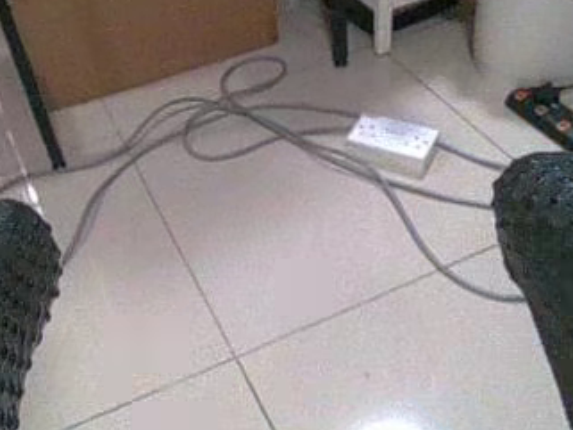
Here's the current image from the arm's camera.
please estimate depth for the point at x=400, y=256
108.5 centimeters.

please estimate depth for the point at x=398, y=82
136.9 centimeters.

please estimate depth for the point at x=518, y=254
9.3 centimeters.

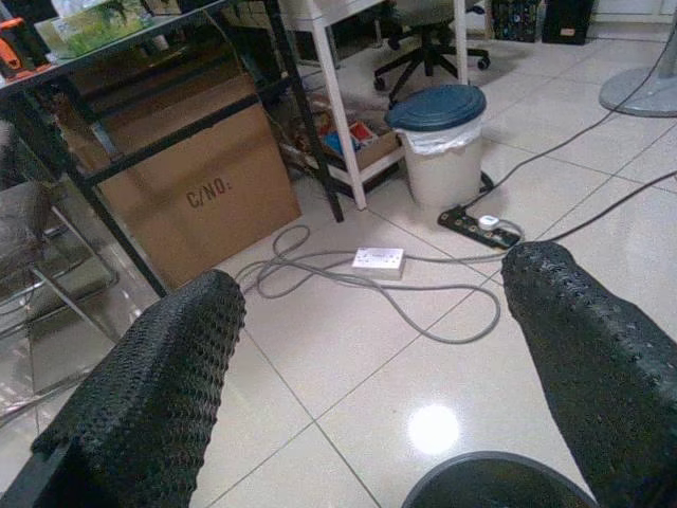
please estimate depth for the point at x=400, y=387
93.5 centimeters.

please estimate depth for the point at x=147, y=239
122.6 centimeters.

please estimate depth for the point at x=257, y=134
126.2 centimeters.

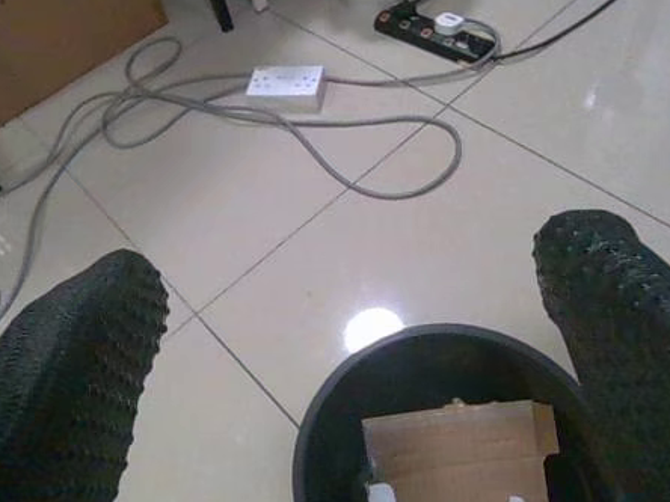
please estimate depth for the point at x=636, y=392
7.7 centimeters.

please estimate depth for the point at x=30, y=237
103.4 centimeters.

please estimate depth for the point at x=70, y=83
125.5 centimeters.

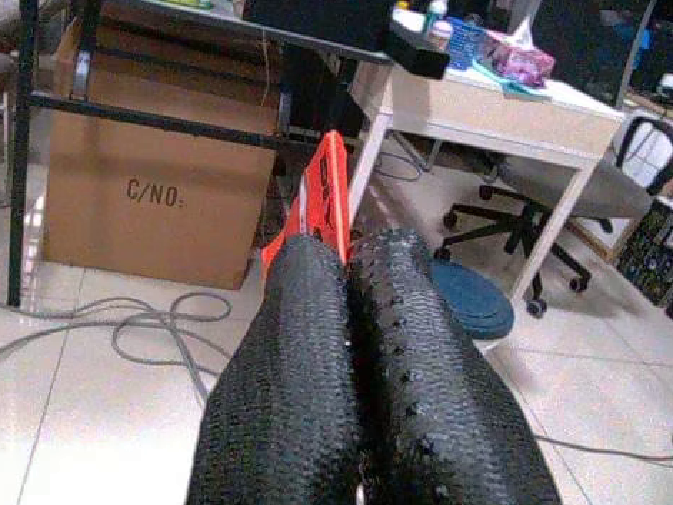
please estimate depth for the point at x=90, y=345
120.0 centimeters.

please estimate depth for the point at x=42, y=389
107.9 centimeters.

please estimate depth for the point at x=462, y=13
121.7 centimeters.

